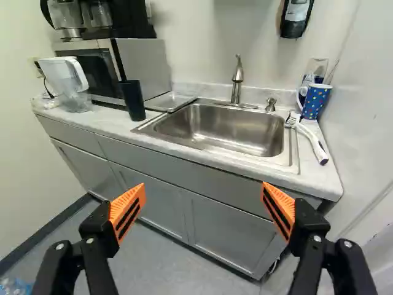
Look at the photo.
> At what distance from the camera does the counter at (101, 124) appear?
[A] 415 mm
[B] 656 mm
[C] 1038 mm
B
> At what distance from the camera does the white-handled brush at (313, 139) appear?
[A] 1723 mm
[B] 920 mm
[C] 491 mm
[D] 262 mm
C
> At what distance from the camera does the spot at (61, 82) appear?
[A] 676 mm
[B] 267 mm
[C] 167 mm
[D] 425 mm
A
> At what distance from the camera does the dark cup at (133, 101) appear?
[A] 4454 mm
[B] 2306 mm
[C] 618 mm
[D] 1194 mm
C
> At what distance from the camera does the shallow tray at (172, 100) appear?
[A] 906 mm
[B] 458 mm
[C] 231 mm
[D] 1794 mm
A
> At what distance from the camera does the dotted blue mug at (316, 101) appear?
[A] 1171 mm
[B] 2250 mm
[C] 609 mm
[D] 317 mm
C
